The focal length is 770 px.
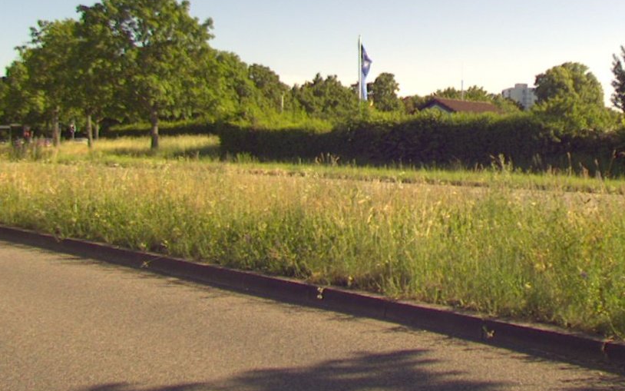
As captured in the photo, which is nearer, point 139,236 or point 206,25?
point 139,236

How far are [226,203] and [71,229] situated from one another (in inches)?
117

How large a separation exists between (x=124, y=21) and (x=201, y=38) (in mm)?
5021

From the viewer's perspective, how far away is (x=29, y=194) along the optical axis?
13.0 metres

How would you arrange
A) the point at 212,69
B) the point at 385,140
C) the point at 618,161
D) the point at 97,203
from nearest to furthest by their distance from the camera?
the point at 97,203 < the point at 618,161 < the point at 385,140 < the point at 212,69

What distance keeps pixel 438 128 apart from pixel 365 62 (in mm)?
17851

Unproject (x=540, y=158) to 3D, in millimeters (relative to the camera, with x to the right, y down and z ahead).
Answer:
(9251, -1397, 30137)

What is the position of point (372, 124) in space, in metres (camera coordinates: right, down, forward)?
(3.00, -3.41, 37.90)

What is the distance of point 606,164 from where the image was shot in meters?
28.0

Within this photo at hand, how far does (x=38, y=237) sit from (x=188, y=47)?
4748 centimetres

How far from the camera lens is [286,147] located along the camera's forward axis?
1687 inches

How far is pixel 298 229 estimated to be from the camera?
30.6ft

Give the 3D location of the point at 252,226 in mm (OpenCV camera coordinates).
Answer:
(-649, 336, 8883)

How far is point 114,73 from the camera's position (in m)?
50.3

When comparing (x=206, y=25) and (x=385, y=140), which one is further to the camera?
(x=206, y=25)

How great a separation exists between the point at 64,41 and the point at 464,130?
3622 cm

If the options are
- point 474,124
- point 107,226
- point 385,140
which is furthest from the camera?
point 385,140

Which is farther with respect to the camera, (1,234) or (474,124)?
(474,124)

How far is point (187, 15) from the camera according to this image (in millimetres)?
56405

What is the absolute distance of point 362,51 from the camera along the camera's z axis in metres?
51.2

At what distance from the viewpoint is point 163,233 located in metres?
9.89

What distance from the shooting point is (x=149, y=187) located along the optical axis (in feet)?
38.4

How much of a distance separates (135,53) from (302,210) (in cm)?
4470
